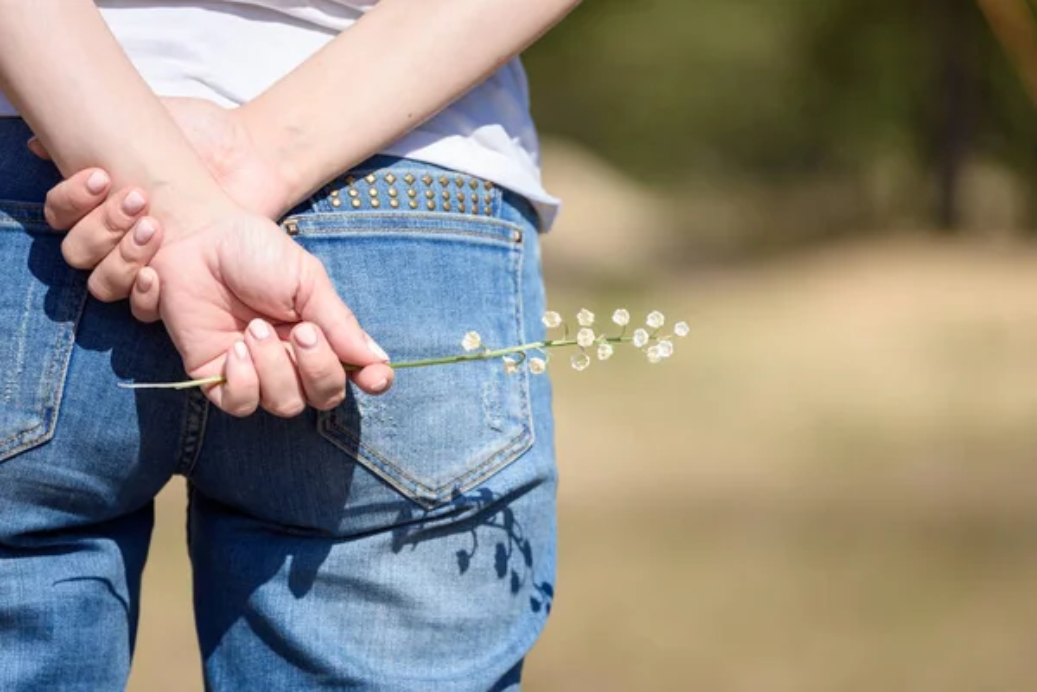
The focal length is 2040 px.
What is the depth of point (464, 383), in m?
1.013
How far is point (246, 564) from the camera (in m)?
1.032
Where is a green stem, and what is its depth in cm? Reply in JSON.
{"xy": [400, 365], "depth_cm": 99.1}
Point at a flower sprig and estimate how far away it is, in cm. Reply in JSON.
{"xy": [540, 360], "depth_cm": 103.2}
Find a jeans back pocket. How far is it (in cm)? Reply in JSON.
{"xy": [419, 324], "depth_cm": 100.6}
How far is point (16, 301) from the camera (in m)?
0.970
